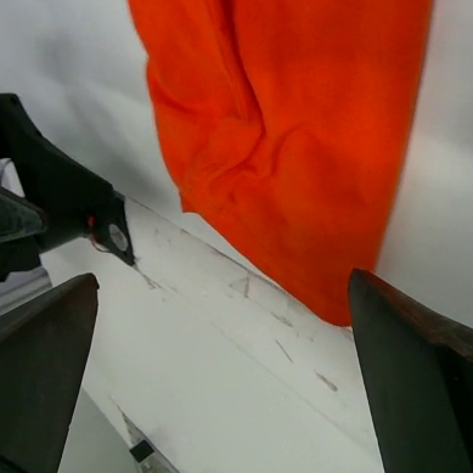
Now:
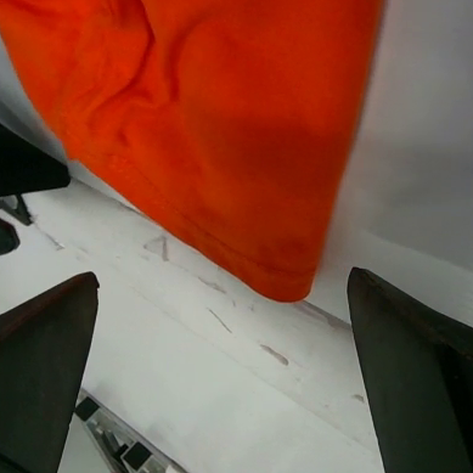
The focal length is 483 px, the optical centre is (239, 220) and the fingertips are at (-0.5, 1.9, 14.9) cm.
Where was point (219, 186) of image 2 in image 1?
[298, 233]
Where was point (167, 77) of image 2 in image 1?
[271, 160]
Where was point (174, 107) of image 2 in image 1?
[272, 179]
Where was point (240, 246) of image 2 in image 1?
[307, 277]
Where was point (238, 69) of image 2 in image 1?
[319, 158]
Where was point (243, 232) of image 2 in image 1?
[311, 266]
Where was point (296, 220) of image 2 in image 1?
[351, 259]
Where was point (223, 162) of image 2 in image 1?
[303, 217]
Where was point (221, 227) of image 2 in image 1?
[296, 263]
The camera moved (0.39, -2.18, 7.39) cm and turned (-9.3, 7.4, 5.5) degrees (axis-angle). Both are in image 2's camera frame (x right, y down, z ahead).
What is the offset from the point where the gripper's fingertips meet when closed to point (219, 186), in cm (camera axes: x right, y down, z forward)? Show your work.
Same point in image 1: (298, 233)
Lens distortion: small
Without the rotation = (298, 233) rotated by (9.3, -7.4, -5.5) degrees = (233, 152)
Parallax in y = 152 - 186 = -34 px
Pixels from centre = 152 - 220 = -68 px
Depth = (focal length · move down - pixels from centre · move ahead) / parallax = (483 · (-2.18) - (-68) · 7.39) / (-34) = (-1052.94 - (-502.52)) / (-34) = -550.42 / (-34) = 16.2 cm
Right of the camera = (x - centre x) · depth / focal length = (219 - 239) · 16.2 / 483 = -0.7 cm
Down from the camera = (y - centre y) · depth / focal length = (186 - 220) · 16.2 / 483 = -1.1 cm
Offset = (right, down, depth) - fingertips = (-0.7, -1.1, 16.2) - (-0.5, 1.9, 14.9) = (-0.2, -3.0, 1.3) cm
Would the fingertips close on that exact spot? no
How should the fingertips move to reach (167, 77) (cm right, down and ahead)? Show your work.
Same point in image 1: (271, 160)
Lens distortion: small
Without the rotation = (271, 160) rotated by (9.3, -7.4, -5.5) degrees = (199, 78)
Parallax in x = 199 - 167 = 32 px
Pixels from centre = 199 - 239 = -40 px
Depth = (focal length · move right - pixels from centre · move ahead) / parallax = (483 · 0.39 - (-40) · 7.39) / 32 = (188.37 - (-295.6)) / 32 = 483.97 / 32 = 15.1 cm
Right of the camera = (x - centre x) · depth / focal length = (167 - 239) · 15.1 / 483 = -2.3 cm
Down from the camera = (y - centre y) · depth / focal length = (77 - 220) · 15.1 / 483 = -4.5 cm
Offset = (right, down, depth) - fingertips = (-2.3, -4.5, 15.1) - (-0.5, 1.9, 14.9) = (-1.8, -6.4, 0.2) cm
Would the fingertips close on that exact spot? no
